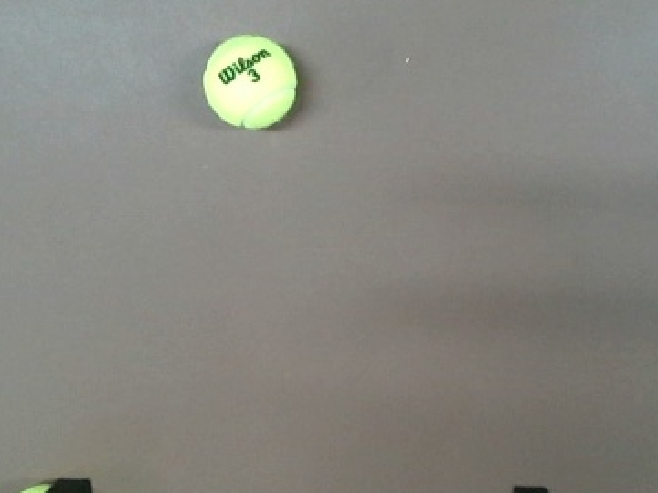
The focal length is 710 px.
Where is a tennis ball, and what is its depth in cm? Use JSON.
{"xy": [251, 75], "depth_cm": 50.3}
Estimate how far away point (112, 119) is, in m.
0.57
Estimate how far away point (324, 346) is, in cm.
61.1
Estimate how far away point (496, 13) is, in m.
0.55
